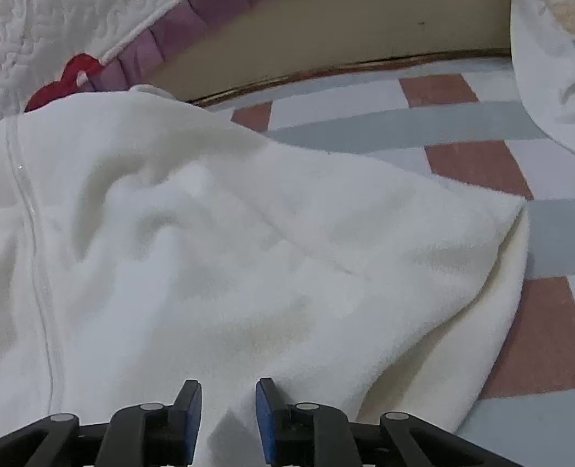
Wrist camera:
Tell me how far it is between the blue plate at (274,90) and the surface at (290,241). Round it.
Not in view
The surface at (153,119) — depth? Round it.
Roughly 10 in
Point to the checked bed, then give the depth in inches.
(558,224), 9 in
The garment at (206,258) is how far from the camera? Round it.
Roughly 9 in
Would the surface at (301,141) be more than 9 in from the camera in this shot? (yes/no)
Yes
